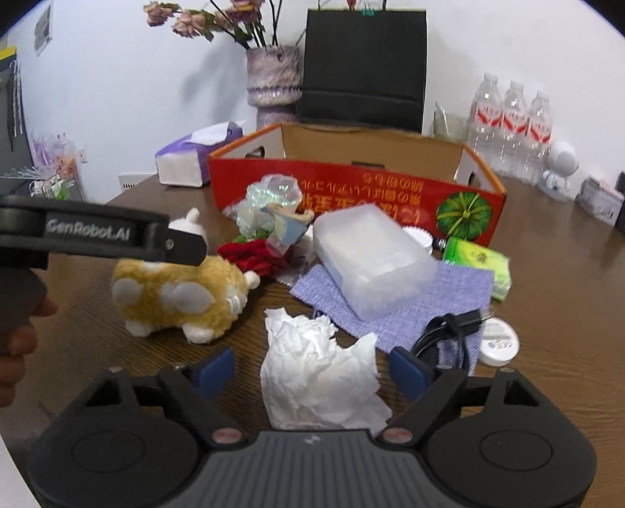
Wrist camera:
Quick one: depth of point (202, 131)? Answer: Approximately 418 millimetres.
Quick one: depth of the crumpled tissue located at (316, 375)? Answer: Approximately 147 millimetres.
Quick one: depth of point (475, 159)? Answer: Approximately 345 millimetres.
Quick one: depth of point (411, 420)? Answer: Approximately 62 millimetres.
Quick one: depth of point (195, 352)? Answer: Approximately 188 millimetres.
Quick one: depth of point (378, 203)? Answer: Approximately 282 millimetres.
